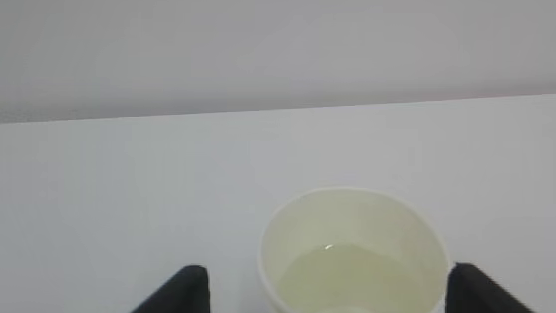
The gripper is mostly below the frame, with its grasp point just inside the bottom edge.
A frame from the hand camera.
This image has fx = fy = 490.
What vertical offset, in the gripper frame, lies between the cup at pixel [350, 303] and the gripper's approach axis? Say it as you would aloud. Down six centimetres.
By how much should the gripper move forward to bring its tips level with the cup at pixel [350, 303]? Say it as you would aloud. Nine centimetres.
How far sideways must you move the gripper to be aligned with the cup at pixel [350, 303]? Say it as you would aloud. Right one centimetre.
